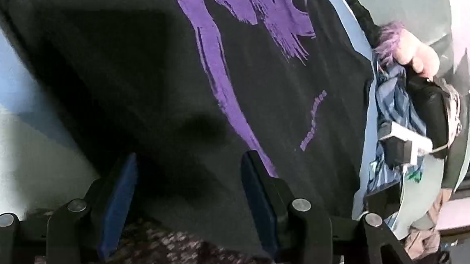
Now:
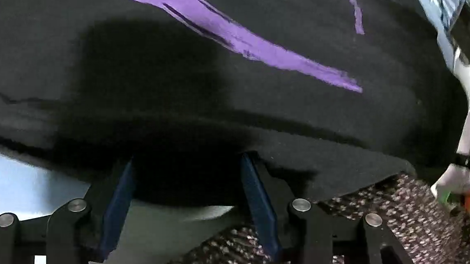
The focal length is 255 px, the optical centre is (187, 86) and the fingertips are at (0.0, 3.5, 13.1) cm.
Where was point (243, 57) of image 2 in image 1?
[217, 104]
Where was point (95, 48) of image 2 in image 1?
[131, 17]
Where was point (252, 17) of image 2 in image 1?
[241, 82]
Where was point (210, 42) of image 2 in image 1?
[204, 77]
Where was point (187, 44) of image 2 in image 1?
[187, 65]
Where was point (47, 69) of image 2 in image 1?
[88, 0]
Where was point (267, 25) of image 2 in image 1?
[246, 96]
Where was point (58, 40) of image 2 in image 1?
out of view
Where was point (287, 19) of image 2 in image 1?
[263, 102]
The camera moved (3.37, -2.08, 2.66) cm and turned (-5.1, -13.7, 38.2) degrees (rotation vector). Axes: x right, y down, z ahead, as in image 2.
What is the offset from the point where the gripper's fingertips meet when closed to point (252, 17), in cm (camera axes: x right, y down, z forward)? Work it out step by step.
Same point in image 1: (241, 82)
Lens distortion: too large to triangulate
Estimated depth ≈ 18.5 cm
Right of the camera ≈ 5.0 cm
Down from the camera ≈ -5.3 cm
From the fingertips = (right, down, depth) - fingertips = (5.0, -5.3, 18.5) - (0.0, 3.5, 13.1) = (5.0, -8.8, 5.4) cm
Between the fingers? no
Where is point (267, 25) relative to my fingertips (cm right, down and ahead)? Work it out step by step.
Same point in image 1: (246, 96)
Lens distortion: too large to triangulate
Estimated depth ≈ 18.6 cm
Right of the camera ≈ 6.1 cm
Down from the camera ≈ -4.7 cm
From the fingertips = (right, down, depth) - fingertips = (6.1, -4.7, 18.6) - (0.0, 3.5, 13.1) = (6.1, -8.2, 5.5) cm
Between the fingers? no
